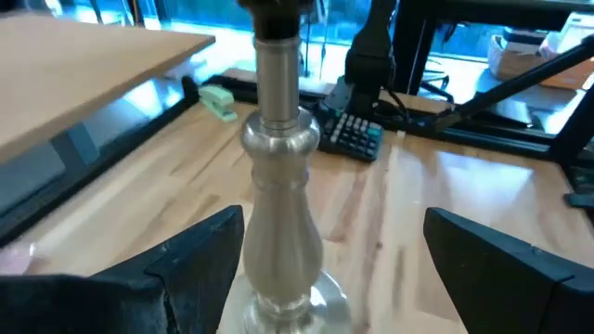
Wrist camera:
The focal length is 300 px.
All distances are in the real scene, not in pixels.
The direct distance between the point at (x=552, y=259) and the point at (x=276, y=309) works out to 263 mm.
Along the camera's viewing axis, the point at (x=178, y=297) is 66 mm out.
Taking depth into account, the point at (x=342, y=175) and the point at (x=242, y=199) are 173 mm apart.
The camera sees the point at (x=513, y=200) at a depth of 491 mm.
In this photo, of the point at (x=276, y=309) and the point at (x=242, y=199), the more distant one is the point at (x=242, y=199).
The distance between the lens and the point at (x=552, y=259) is 67 mm.
